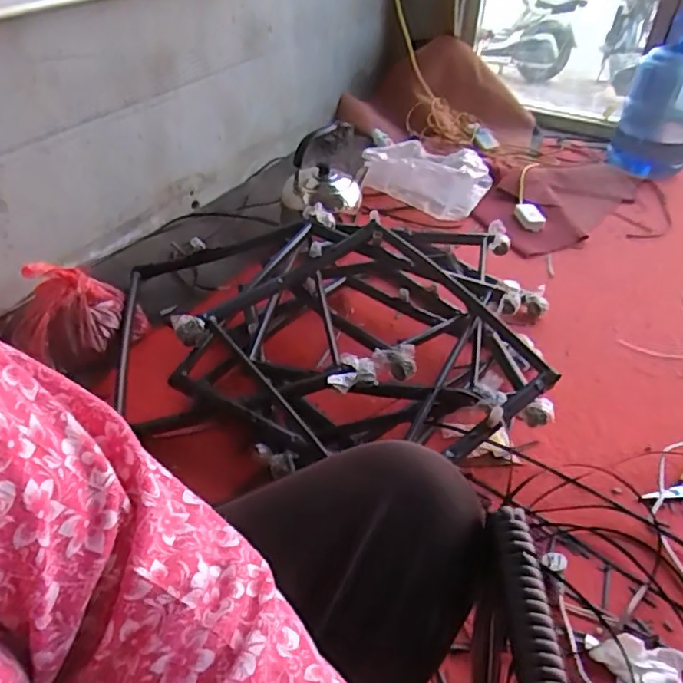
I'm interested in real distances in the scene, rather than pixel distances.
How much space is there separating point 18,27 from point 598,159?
181.8cm

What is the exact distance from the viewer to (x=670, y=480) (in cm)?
101.6

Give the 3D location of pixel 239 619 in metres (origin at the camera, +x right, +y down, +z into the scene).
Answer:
(-0.048, 0.131, 0.279)

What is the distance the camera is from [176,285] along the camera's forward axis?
1.424m

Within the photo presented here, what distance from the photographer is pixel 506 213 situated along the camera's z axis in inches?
67.26

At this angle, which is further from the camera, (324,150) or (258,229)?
(324,150)

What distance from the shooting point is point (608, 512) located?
97.0 cm

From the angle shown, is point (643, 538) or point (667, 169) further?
point (667, 169)

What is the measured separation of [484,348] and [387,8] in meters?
1.930

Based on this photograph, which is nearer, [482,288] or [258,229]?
[482,288]

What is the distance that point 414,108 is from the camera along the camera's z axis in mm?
2289

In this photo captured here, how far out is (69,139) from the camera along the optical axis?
1.313m

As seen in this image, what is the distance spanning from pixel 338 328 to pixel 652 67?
151.9 cm

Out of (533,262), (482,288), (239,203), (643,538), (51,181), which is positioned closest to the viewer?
(643,538)

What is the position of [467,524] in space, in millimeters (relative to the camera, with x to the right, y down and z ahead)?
(91, 132, 425)

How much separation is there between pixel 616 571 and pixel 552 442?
9.44 inches

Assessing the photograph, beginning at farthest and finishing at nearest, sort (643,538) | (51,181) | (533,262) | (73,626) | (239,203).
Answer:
(239,203) → (533,262) → (51,181) → (643,538) → (73,626)

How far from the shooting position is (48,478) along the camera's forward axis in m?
0.246

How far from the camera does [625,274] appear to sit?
1.527 metres

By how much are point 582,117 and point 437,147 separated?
2.025ft

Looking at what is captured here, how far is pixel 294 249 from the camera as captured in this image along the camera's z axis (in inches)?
52.11

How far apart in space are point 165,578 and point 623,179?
199.6 centimetres

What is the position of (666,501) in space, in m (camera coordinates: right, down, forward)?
(0.545, 0.268, 0.991)
